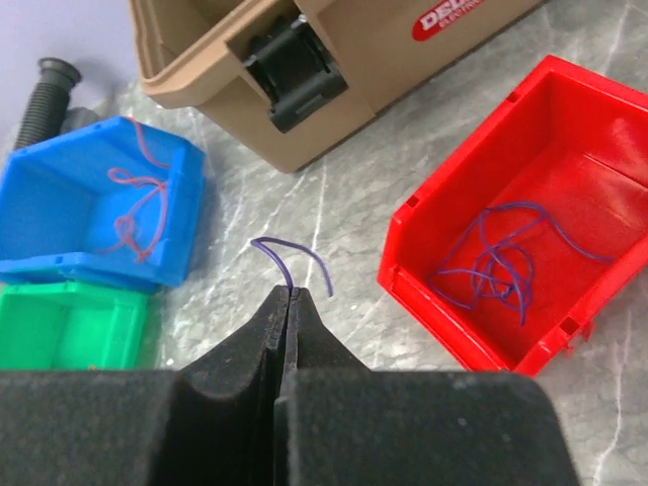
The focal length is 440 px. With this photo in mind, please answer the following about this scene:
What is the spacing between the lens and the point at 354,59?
1.106ft

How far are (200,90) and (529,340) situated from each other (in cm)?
27.3

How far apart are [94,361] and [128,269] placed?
160 millimetres

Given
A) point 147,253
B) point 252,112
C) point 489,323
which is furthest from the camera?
point 147,253

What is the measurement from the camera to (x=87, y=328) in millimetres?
503

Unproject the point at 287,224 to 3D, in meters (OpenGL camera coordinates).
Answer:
(-0.036, 0.018, -0.424)

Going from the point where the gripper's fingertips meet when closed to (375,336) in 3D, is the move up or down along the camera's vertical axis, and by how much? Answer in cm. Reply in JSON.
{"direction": "down", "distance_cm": 5.5}

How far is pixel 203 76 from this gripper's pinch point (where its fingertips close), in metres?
0.19

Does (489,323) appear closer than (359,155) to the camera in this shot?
Yes

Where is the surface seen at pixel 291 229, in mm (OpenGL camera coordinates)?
(-32, 13, -419)

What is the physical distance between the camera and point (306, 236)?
1.341 feet

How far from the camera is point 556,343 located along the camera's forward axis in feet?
0.73

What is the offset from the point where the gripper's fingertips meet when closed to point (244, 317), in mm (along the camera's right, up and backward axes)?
(-63, -52, -261)

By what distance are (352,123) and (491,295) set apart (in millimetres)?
194

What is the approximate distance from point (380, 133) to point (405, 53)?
0.248 feet

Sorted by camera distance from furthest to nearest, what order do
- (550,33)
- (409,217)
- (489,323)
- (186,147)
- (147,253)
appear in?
(147,253) → (186,147) → (550,33) → (489,323) → (409,217)

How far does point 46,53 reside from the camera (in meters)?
0.60

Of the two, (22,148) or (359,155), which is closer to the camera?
(359,155)

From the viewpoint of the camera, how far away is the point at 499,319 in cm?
30.8

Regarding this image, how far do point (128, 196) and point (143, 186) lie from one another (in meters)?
0.03

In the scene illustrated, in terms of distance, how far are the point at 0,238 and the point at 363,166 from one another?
41.8cm

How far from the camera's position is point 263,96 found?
30.7 cm

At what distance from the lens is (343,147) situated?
423 mm

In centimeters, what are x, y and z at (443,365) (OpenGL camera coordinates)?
(8.5, -8.7, -31.7)

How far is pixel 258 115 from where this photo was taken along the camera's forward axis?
1.127 feet

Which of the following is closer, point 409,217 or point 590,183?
point 409,217

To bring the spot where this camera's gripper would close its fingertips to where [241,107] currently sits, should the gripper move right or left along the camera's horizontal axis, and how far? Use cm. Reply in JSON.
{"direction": "left", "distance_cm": 5.1}
